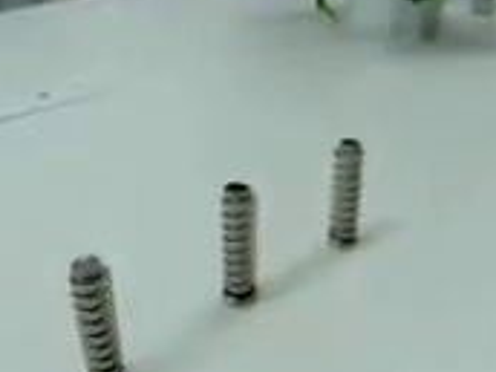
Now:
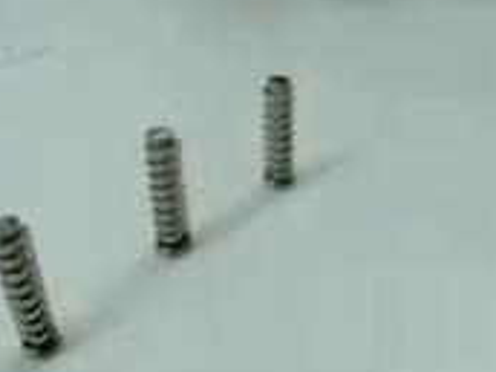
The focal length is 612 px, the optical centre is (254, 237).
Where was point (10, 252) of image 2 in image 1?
[90, 291]
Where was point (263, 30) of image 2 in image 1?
[327, 87]
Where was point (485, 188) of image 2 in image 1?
out of view
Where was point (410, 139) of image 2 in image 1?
[470, 206]
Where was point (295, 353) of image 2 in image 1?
out of view
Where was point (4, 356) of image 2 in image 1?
out of view
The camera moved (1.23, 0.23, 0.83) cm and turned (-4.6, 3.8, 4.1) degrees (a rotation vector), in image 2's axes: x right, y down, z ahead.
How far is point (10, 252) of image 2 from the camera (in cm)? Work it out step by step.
Same point in image 1: (90, 291)
Lens distortion: too large to triangulate
Estimated depth ≈ 20.0 cm
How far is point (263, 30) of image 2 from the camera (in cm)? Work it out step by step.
Same point in image 1: (327, 87)
Lens distortion: too large to triangulate
Estimated depth ≈ 55.2 cm
